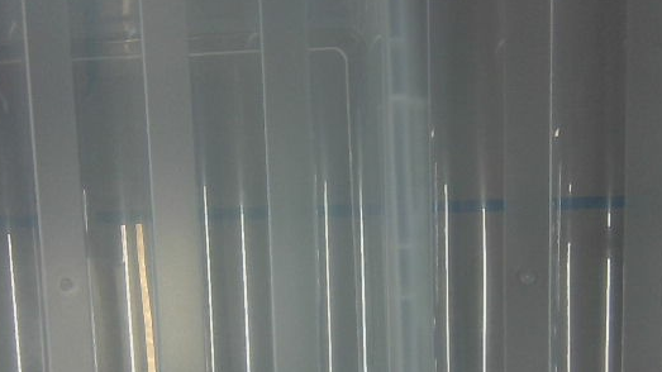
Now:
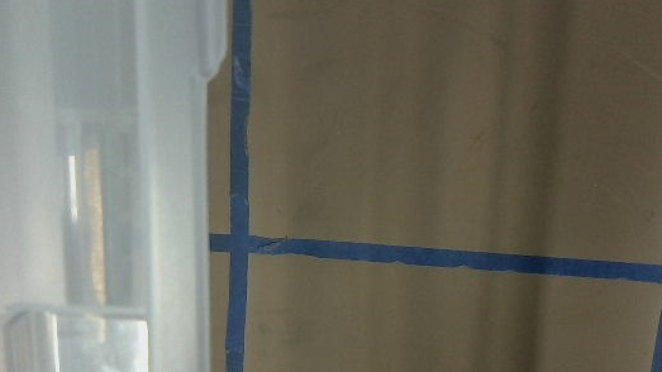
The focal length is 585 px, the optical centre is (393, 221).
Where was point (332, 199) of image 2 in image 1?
[458, 172]
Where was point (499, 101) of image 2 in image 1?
[560, 98]
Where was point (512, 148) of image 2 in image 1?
[571, 127]
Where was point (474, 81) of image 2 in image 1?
[542, 87]
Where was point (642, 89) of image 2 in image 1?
[649, 81]
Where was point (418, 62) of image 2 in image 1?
[506, 79]
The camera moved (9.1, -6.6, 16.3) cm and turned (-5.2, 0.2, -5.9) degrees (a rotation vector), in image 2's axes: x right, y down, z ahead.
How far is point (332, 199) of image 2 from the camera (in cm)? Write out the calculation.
In image 1: (458, 172)
Lens distortion: small
Without the rotation = (458, 172) rotated by (5.2, -0.2, 5.9) degrees = (464, 125)
Shift in x = 464 - 332 = 132 px
Pixels from centre = 464 - 393 = 71 px
Depth = (focal length × move right - pixels from centre × move ahead) / shift = (585 × 9.1 - 71 × 16.3) / 132 = (5323.5 - 1157.3) / 132 = 4166.2 / 132 = 31.6 cm
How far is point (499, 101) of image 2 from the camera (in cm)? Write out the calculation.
In image 1: (560, 98)
Lens distortion: small
Without the rotation = (560, 98) rotated by (5.2, -0.2, 5.9) degrees = (576, 60)
Shift in x = 576 - 499 = 77 px
Pixels from centre = 576 - 393 = 183 px
Depth = (focal length × move right - pixels from centre × move ahead) / shift = (585 × 9.1 - 183 × 16.3) / 77 = (5323.5 - 2982.9) / 77 = 2340.6 / 77 = 30.4 cm
